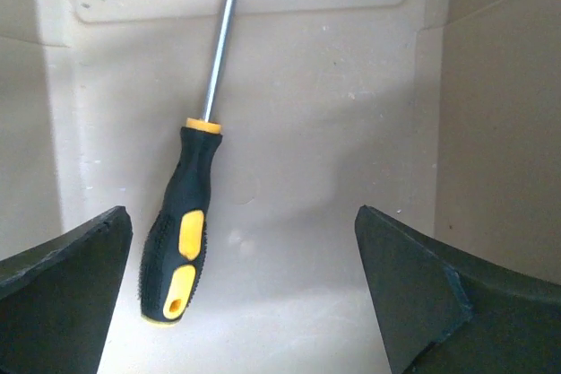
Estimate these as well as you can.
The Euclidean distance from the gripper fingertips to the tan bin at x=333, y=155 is 67 millimetres.
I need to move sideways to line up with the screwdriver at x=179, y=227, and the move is 31 millimetres to the left.
